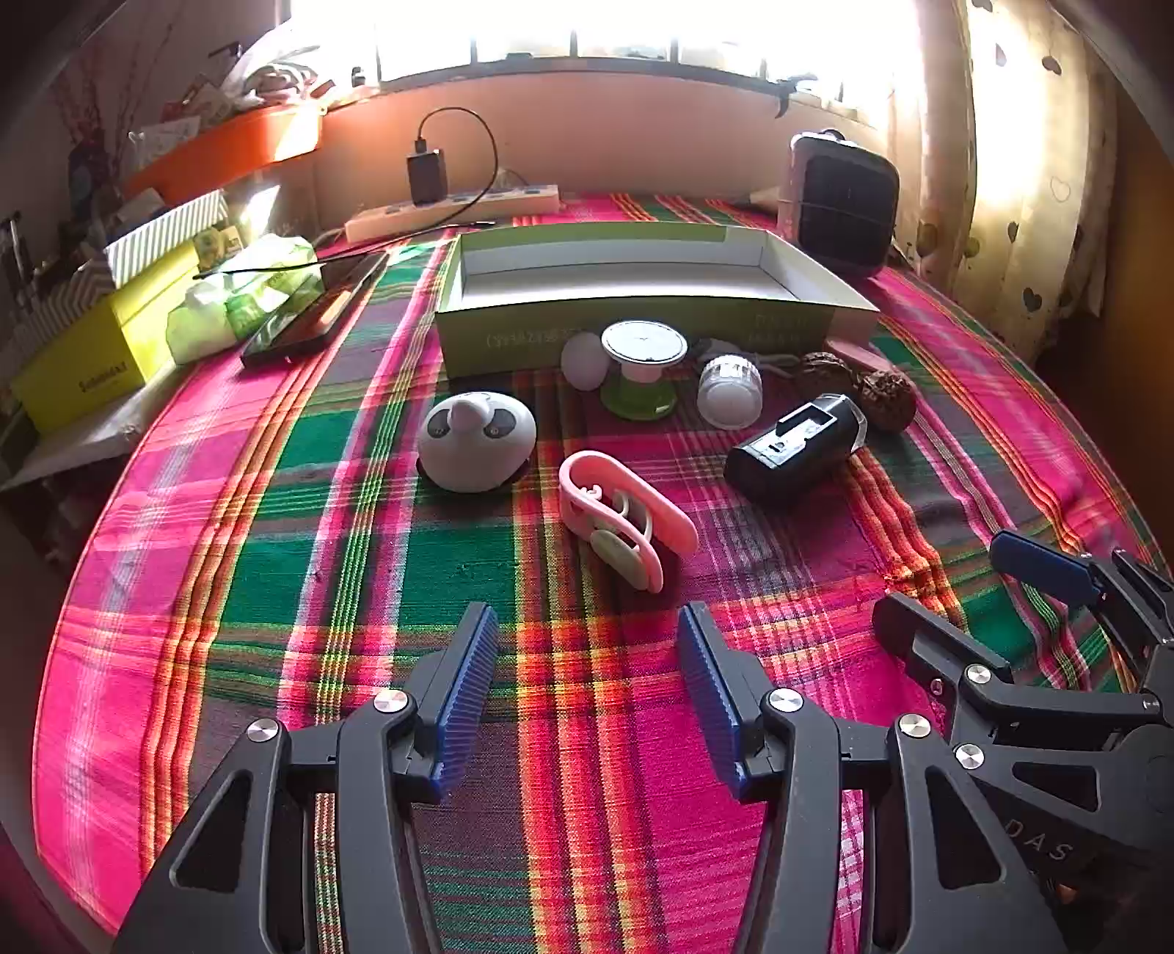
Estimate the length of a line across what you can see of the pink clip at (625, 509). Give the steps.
Physical size ≈ 2.6 cm
Edges: (593, 548), (648, 484)
Apparent size = √((648 − 593)² + (548 − 484)²) = 84 px
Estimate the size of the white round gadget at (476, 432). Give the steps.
Physical size ≈ 3.6 cm
Edges: (476, 392), (476, 492)
Apparent size = 492 − 392 = 100 px
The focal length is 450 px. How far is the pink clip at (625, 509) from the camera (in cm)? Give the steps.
Distance from the camera = focal length × physical size / apparent size = 450 × 2.6 / 84 = 13.9 cm
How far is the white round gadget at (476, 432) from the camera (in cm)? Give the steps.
Distance from the camera = focal length × physical size / apparent size = 450 × 3.6 / 100 = 16.2 cm
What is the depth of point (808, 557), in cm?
14.0
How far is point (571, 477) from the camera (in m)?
0.141
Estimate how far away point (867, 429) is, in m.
0.188
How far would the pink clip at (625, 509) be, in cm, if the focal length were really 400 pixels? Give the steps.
Distance from the camera = focal length × physical size / apparent size = 400 × 2.6 / 84 = 12.4 cm
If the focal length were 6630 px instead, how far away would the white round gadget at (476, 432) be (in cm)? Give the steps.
Distance from the camera = focal length × physical size / apparent size = 6630 × 3.6 / 100 = 238.7 cm
